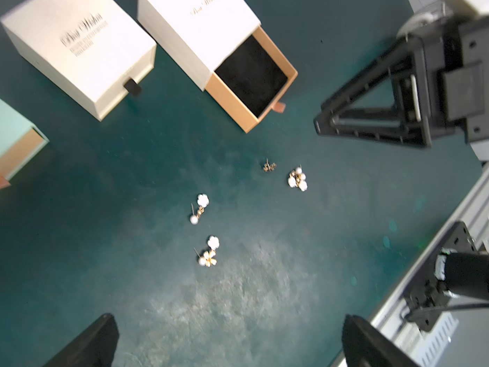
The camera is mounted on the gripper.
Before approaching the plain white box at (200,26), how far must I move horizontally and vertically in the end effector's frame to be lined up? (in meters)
0.030 left, then 0.124 up
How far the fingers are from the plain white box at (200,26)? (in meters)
0.247
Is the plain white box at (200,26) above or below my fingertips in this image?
above
